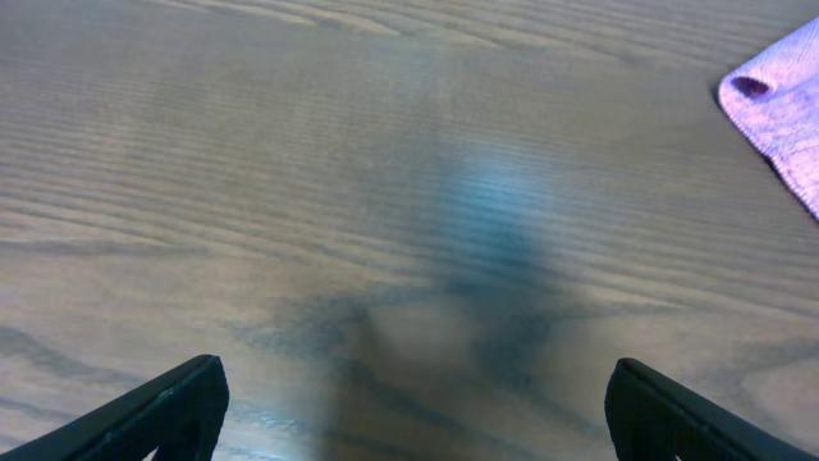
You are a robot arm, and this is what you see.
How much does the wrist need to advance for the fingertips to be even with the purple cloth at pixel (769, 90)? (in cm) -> 23 cm
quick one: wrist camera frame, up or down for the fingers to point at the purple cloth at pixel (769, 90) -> Up
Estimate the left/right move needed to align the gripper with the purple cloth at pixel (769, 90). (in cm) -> 25 cm right
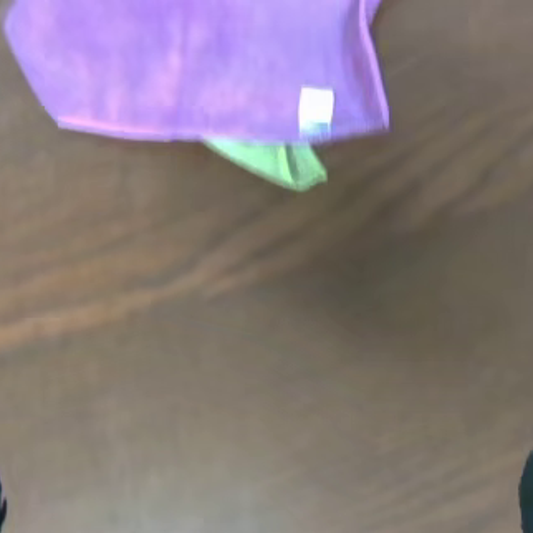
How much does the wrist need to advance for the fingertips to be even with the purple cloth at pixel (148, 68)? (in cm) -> 32 cm
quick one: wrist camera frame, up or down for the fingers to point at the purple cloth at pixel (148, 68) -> Up
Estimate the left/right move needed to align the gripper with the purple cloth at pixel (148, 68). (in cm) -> 7 cm left
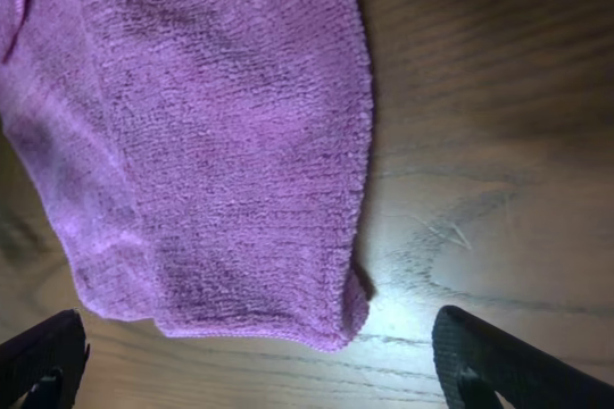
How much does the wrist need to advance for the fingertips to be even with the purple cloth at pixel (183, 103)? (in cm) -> 12 cm
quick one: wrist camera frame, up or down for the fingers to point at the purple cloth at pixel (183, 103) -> Up
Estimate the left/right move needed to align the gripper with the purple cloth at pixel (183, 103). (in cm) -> 4 cm left
